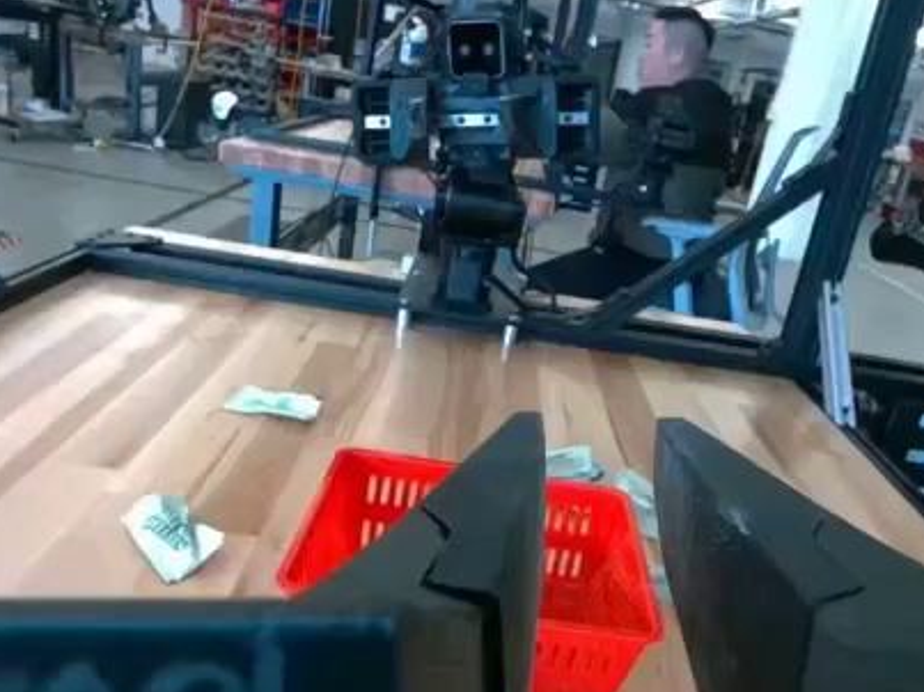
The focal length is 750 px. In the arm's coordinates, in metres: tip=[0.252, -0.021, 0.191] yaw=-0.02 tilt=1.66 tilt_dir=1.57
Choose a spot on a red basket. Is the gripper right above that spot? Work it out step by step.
Red basket: at (599, 649)
Going straight down, the gripper lands: below the picture
Gap right in the picture ≈ 0.037 m
Gap up in the picture ≈ 0.152 m
Picture right, in the arm's axes = (cos(yaw), sin(yaw)) = (cos(-0.02), sin(-0.02)) = (1.000, -0.020)
Picture up, in the arm's axes = (-sin(yaw), cos(yaw)) = (0.020, 1.000)
Move = gap right · picture right + gap up · picture up = 0.037 · (1.000, -0.020) + 0.152 · (0.020, 1.000) = (0.040, 0.151) m
New position = tip + move = (0.252, -0.021) + (0.040, 0.151) = (0.292, 0.130) m
Length of the move = √(0.040² + 0.151²) = 0.156 m
Lined up (within 0.02 m)? 0.156 ≥ 0.02, so no
